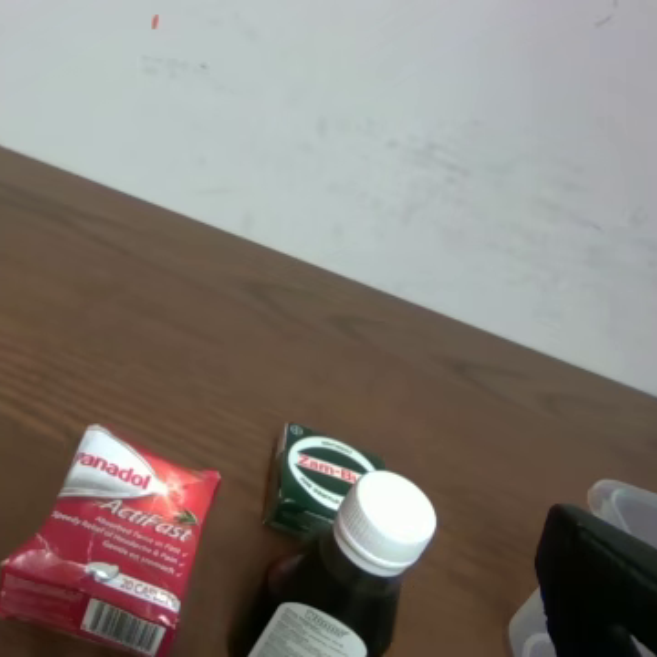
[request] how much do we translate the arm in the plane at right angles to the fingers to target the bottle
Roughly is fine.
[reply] 3 centimeters to the right and 11 centimeters down.
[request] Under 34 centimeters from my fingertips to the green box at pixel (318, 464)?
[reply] Yep
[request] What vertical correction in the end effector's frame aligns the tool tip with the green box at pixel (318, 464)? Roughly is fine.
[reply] It's 14 centimeters down.
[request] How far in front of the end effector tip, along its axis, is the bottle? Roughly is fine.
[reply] 7 centimeters or so.
